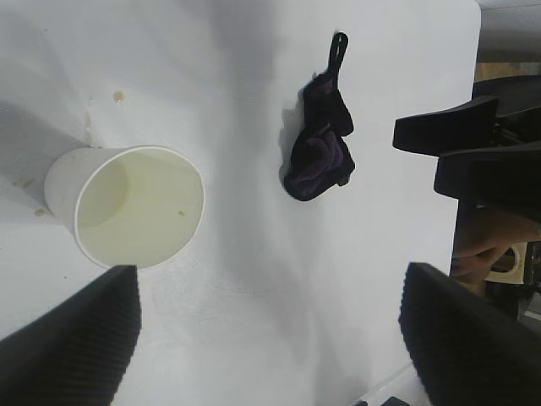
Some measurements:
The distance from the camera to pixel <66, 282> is 28 cm.
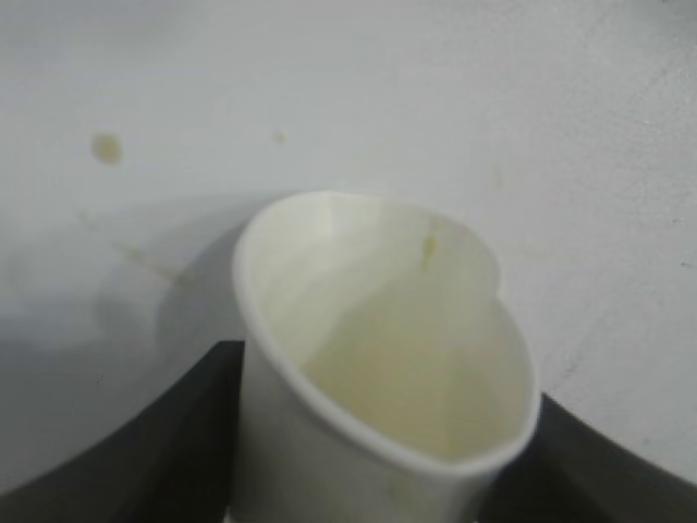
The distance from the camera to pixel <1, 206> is 13 cm.
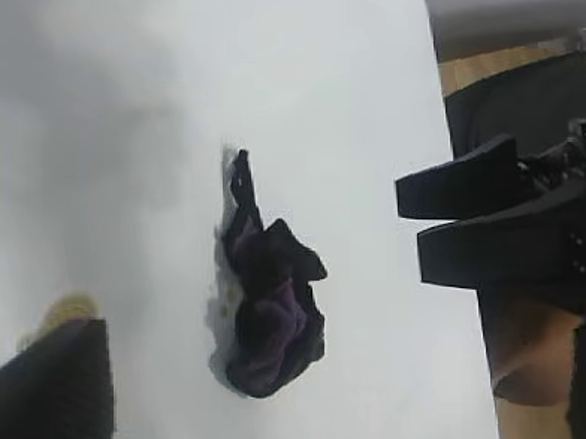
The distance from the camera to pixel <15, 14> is 38 cm.
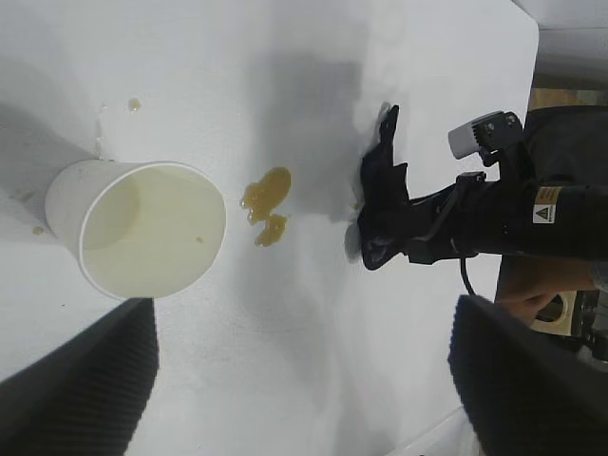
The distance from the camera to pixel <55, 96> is 25 cm.
